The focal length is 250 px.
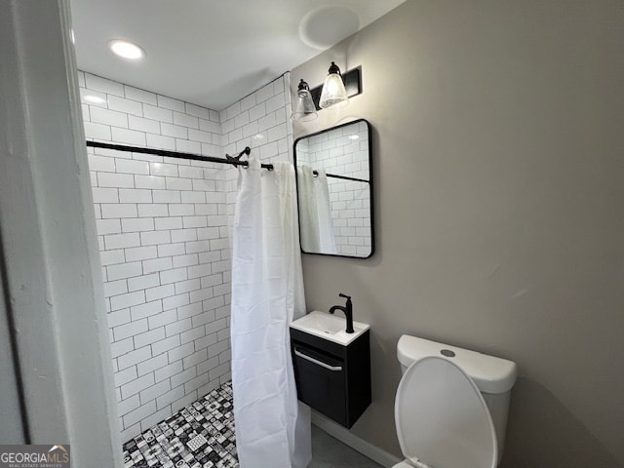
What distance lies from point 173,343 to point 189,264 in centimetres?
62

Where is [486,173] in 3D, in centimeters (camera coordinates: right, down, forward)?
(72, -25, 105)

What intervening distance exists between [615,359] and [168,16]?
89.3 inches

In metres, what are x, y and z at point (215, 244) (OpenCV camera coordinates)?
(-0.85, 0.09, 2.25)

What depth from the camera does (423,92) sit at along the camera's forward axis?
1.17 meters

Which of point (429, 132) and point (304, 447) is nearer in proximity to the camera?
point (429, 132)

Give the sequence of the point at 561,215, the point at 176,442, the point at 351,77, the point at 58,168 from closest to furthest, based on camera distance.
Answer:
the point at 58,168
the point at 561,215
the point at 351,77
the point at 176,442

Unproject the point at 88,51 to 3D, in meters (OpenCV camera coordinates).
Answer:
(-1.22, -0.99, 1.38)

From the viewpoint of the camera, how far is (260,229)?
145 centimetres

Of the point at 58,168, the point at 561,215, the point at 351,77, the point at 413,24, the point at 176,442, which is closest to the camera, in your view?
the point at 58,168

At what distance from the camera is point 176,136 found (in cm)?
202

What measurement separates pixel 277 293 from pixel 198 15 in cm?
145

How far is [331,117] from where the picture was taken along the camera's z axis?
4.96 feet

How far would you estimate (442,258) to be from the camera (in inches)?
46.9

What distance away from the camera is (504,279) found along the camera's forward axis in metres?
1.05

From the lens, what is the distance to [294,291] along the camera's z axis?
5.42ft

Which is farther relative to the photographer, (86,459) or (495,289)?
(495,289)

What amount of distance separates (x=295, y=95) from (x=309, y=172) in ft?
1.69

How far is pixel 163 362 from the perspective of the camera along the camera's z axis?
1920 millimetres

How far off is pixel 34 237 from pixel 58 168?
0.08 m

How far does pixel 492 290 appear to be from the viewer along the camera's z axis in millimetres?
1077

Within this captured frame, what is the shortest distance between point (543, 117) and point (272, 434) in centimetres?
194

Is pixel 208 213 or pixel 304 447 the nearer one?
pixel 304 447
